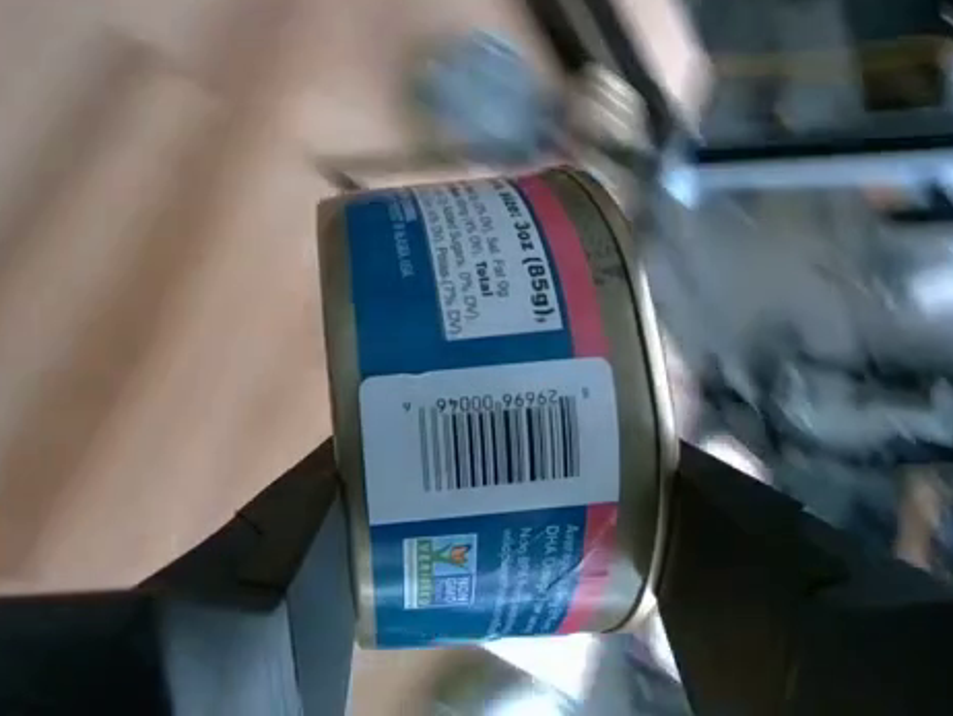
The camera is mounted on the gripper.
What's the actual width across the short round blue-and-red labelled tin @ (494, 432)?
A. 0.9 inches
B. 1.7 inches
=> B
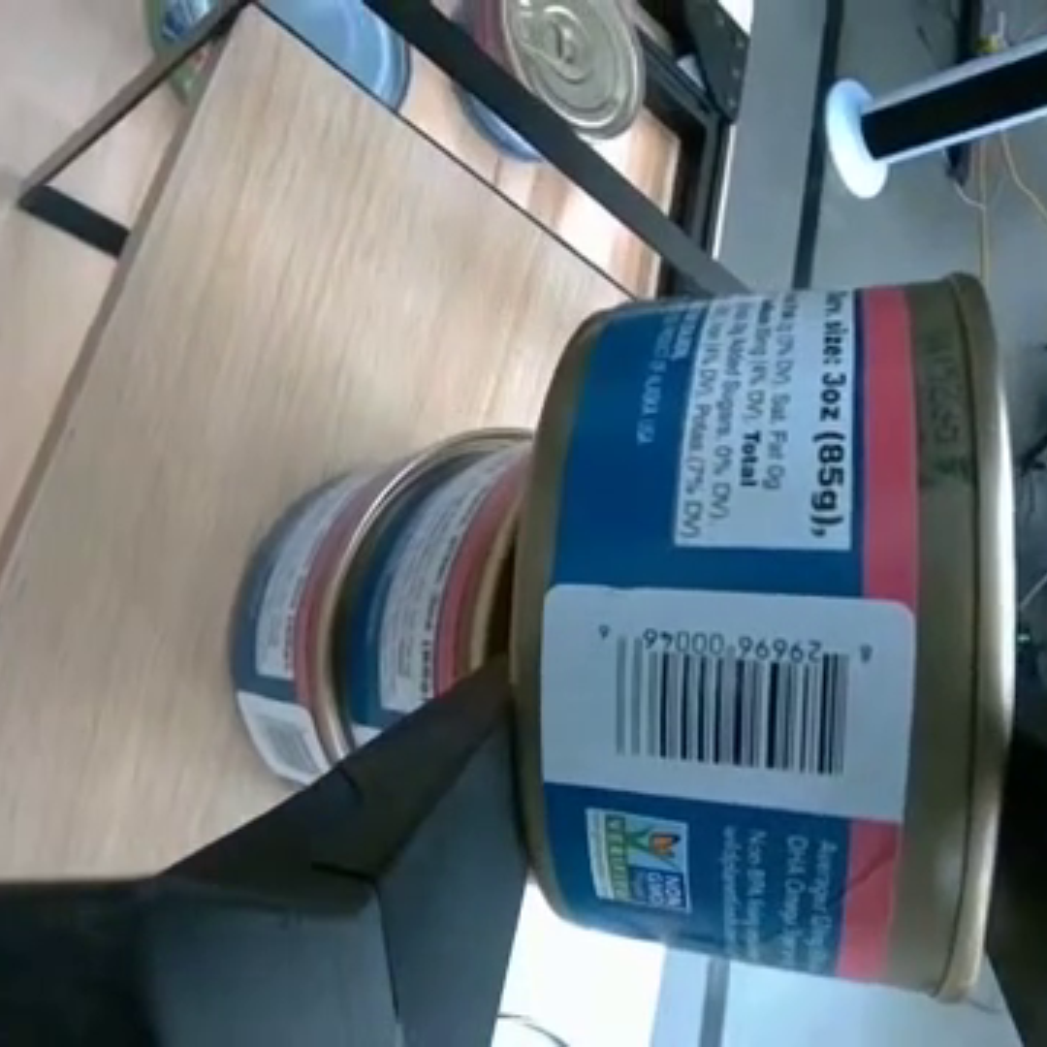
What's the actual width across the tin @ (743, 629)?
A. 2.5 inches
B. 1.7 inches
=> B
